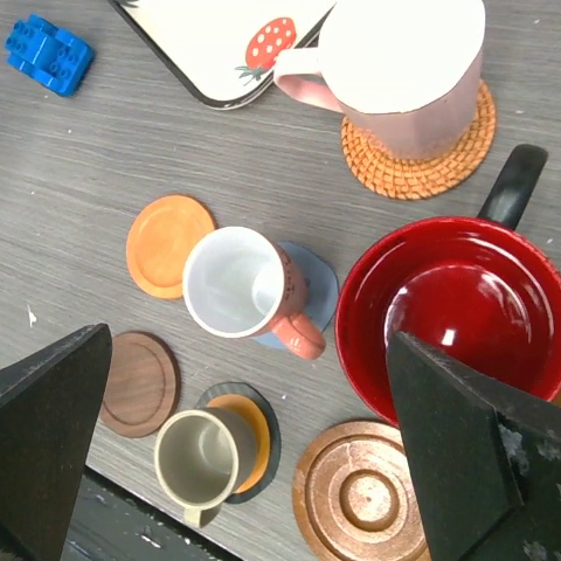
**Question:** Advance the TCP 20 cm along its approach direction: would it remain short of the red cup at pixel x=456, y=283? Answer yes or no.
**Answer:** No

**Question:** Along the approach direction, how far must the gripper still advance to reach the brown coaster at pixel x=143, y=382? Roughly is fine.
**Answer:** It's 0.12 m.

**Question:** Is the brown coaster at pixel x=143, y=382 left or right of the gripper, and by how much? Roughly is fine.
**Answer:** It's 0.09 m to the left.

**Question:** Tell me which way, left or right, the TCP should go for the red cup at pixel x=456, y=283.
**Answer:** Right!

